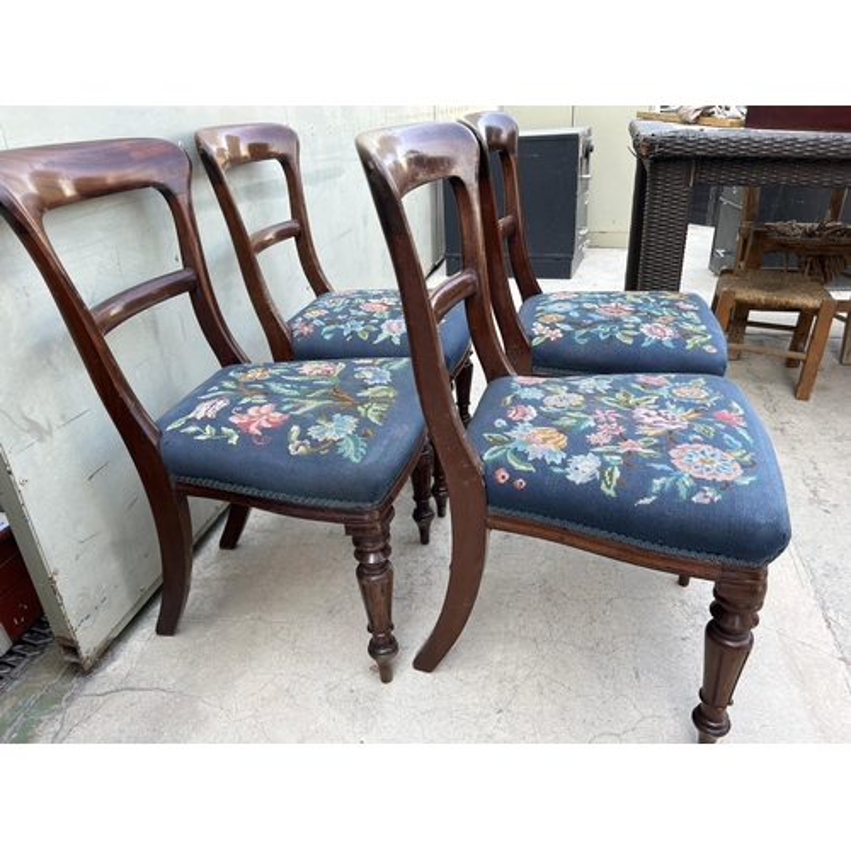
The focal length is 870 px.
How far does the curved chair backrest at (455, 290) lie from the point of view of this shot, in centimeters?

120.5 centimetres

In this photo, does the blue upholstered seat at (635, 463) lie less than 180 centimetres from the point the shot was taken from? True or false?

true

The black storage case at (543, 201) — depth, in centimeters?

320.5 centimetres

